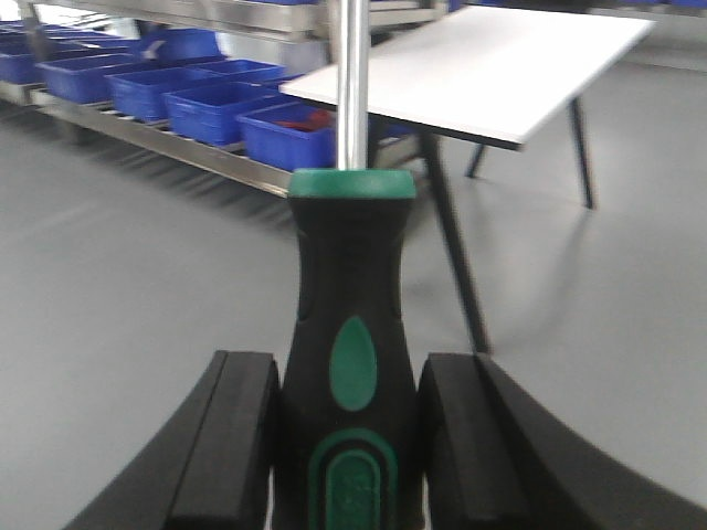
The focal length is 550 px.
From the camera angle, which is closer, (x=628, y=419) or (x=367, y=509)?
(x=367, y=509)

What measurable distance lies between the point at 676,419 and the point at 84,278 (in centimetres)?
190.9

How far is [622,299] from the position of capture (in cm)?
173.8

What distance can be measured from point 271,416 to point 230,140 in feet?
6.861

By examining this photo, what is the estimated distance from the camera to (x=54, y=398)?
153.8 cm

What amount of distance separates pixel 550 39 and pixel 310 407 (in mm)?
1865

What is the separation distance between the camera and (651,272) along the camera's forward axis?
6.040 ft

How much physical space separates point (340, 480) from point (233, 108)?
2.101 meters

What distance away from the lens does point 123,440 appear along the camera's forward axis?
140.5cm

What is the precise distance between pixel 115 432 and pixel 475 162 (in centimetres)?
175.3

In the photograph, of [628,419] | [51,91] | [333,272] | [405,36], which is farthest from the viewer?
[51,91]

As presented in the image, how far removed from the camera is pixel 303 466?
0.103m

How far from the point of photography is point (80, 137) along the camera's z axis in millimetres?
3051

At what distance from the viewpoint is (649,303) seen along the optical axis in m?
1.717

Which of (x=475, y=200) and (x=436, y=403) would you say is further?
(x=475, y=200)

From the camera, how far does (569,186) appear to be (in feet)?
7.751

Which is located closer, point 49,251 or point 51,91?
point 49,251

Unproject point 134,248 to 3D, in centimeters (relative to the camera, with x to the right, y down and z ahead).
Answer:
(-85.5, 0.8, 215.1)

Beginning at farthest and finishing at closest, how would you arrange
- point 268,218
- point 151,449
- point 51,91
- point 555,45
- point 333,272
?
1. point 51,91
2. point 268,218
3. point 555,45
4. point 333,272
5. point 151,449

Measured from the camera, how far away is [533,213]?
2192 millimetres

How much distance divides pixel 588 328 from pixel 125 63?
8.461 ft

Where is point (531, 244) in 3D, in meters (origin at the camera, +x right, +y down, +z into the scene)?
(0.656, -0.008, 2.011)

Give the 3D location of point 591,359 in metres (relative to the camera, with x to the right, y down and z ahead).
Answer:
(0.664, 0.314, 1.536)
